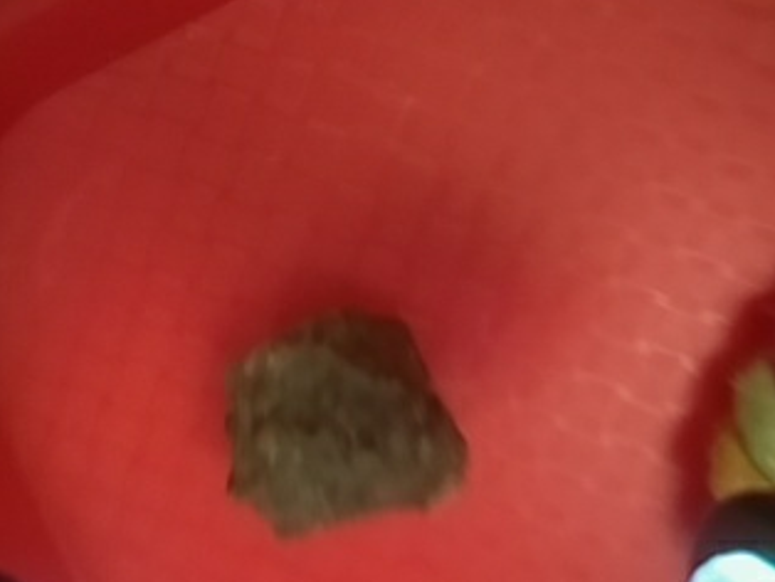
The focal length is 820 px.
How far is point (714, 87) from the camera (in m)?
0.13
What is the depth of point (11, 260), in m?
0.14
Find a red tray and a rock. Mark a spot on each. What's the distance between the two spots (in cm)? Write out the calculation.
Red tray: pixel (670, 16), depth ~ 12.9 cm
Rock: pixel (344, 422), depth ~ 11.2 cm
Offset in the image plane ~ 8.1 cm
Depth offset = 12.9 - 11.2 = 1.7 cm
Distance = sqrt(offset in the image plane**2 + depth offset**2) = sqrt(8.1**2 + 1.7**2) = 8.3 cm
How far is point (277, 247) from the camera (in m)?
0.14
